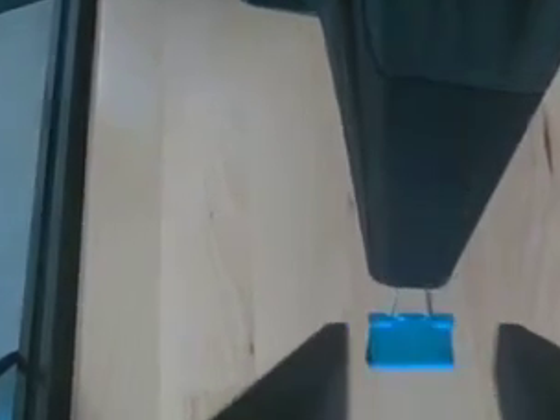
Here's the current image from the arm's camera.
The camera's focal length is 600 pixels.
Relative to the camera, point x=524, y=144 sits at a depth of 0.242 m.
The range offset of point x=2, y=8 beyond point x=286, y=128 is 1.464 m.
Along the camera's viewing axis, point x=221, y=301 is 0.274 m out.
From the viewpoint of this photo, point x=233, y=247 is 0.282 m away.
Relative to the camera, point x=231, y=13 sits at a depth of 0.337 m.
